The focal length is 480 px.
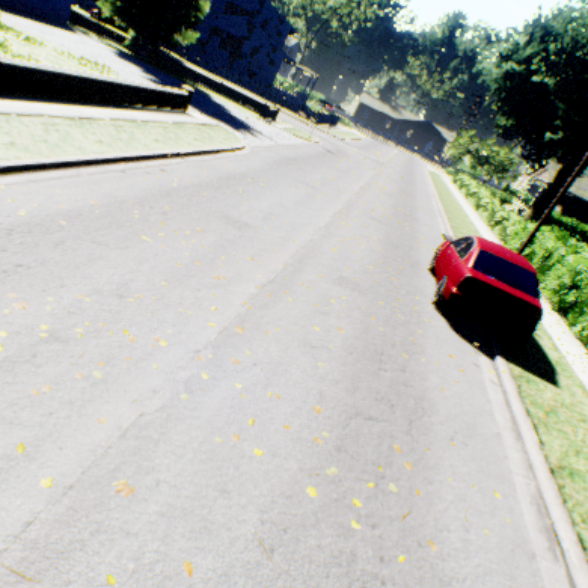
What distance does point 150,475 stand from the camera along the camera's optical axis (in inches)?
147

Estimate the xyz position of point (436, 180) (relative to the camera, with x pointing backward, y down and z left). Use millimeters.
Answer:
(-51029, -11814, -14411)

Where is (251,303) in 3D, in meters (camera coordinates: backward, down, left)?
(-7.15, 0.14, 0.66)

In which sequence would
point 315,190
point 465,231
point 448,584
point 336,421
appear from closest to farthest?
point 448,584 < point 336,421 < point 315,190 < point 465,231

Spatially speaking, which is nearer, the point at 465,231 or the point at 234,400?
the point at 234,400

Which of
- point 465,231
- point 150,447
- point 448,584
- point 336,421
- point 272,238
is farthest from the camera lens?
point 465,231

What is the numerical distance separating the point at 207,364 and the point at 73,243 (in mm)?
2646

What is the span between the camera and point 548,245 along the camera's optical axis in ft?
66.2

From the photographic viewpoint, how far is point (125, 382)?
14.7 ft

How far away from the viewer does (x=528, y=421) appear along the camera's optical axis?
7841 millimetres

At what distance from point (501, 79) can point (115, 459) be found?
4366 centimetres

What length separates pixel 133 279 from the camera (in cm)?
616

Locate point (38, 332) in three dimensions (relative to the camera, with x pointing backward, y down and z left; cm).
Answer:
(-448, 37, 249)

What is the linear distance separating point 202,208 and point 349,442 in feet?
20.4

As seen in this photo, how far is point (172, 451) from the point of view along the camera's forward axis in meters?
4.06

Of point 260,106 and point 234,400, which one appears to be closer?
point 234,400

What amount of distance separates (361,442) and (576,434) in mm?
4667

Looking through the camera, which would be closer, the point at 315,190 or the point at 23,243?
the point at 23,243

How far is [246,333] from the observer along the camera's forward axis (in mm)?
6330

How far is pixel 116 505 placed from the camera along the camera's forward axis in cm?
339

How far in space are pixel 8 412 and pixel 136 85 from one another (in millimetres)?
14540

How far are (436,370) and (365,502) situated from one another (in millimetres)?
3957

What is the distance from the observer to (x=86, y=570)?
2.93 meters
